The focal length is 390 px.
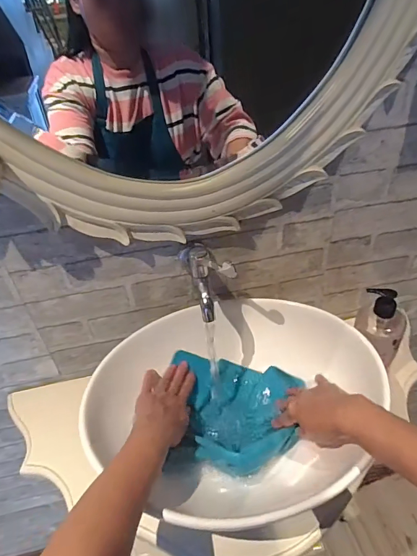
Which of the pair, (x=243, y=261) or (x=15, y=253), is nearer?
(x=15, y=253)

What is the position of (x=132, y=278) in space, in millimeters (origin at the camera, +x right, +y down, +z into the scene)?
(-118, 0, 600)

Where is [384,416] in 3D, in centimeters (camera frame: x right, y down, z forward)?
(18.8, 14.8, 41.2)

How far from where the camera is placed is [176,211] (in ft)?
1.719

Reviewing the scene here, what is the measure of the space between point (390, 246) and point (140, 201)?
0.439 metres

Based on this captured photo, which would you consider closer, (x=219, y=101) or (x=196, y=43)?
(x=219, y=101)

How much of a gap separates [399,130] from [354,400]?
1.227 ft

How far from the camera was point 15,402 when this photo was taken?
2.241ft

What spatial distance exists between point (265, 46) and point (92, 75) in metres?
0.410

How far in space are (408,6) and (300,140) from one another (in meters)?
0.174

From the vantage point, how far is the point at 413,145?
0.556 meters

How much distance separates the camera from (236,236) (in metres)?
0.600

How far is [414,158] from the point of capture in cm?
56.9

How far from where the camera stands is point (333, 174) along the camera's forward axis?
22.25 inches

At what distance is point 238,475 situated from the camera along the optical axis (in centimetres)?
51.8

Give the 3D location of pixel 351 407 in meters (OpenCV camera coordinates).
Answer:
(0.164, 0.149, 0.442)

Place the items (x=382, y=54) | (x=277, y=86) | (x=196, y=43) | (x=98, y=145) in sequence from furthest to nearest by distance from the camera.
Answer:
(x=196, y=43), (x=98, y=145), (x=277, y=86), (x=382, y=54)

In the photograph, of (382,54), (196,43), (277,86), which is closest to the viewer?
(382,54)

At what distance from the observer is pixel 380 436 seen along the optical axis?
399mm

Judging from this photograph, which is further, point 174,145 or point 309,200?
point 174,145

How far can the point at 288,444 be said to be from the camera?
1.743ft

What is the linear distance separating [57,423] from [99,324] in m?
0.198

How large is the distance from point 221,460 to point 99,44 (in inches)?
35.70
